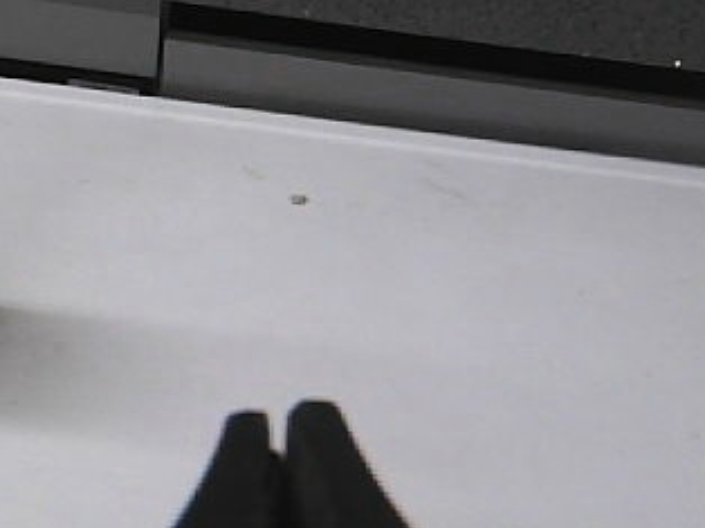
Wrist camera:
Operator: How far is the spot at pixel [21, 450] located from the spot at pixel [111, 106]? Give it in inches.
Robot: Just about 10.1 inches.
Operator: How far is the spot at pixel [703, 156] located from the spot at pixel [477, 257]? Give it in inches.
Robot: Just about 7.3 inches.
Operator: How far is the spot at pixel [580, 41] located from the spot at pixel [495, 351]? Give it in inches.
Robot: Just about 7.7 inches.
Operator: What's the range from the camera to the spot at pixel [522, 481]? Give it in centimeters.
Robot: 37.2 centimeters or so.
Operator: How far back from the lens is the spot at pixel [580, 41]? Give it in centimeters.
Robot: Its depth is about 55.0 centimeters.
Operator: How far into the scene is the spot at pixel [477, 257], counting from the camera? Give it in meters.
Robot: It's 0.488 meters away.
